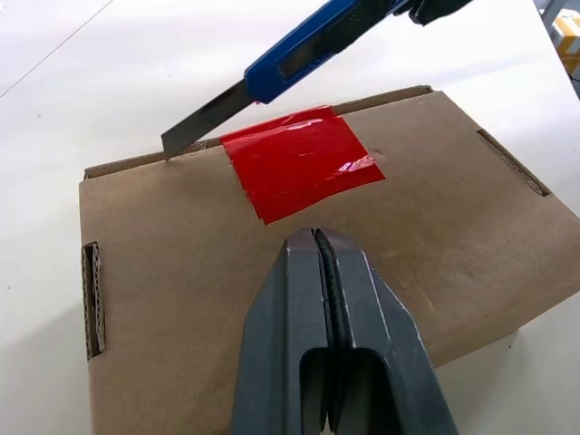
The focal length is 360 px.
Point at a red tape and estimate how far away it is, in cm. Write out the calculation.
Position in the image: (296, 159)
Edges: (240, 181), (355, 137)
Span in the image = √((355 − 240)² + (181 − 137)²) = 123 px
True span ≈ 4.8 cm
Depth = focal length × true span / span in the image = 360 × 4.8 / 123 = 14.0 cm
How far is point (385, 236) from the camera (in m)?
0.111
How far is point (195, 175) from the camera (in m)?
0.126
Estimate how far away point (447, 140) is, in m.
0.136
